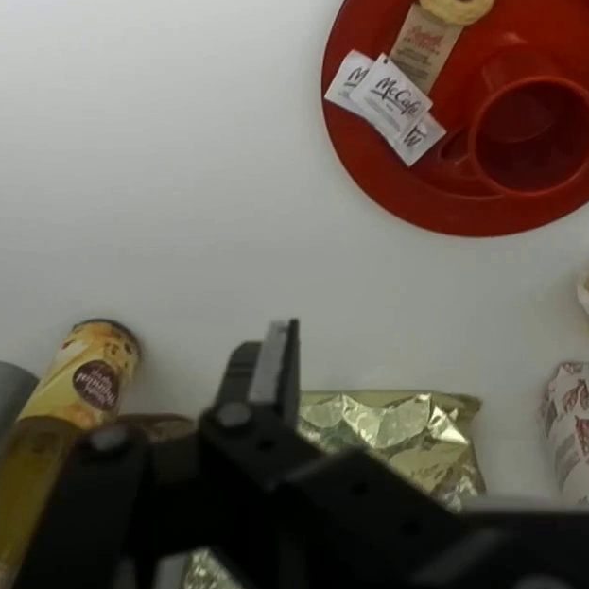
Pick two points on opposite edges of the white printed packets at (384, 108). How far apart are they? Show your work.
Actual size ≈ 4.8 cm
Opposite edges: (370, 125), (409, 79)
Apparent size = √((409 - 370)² + (125 - 79)²) = 60 px
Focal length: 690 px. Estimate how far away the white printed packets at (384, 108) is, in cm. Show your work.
Depth = focal length × actual size / apparent size = 690 × 4.8 / 60 = 55.2 cm
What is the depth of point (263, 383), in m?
0.127
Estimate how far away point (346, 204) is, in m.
0.621
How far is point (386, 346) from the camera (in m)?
0.719
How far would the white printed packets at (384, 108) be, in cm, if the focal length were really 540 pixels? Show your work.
Depth = focal length × actual size / apparent size = 540 × 4.8 / 60 = 43.2 cm
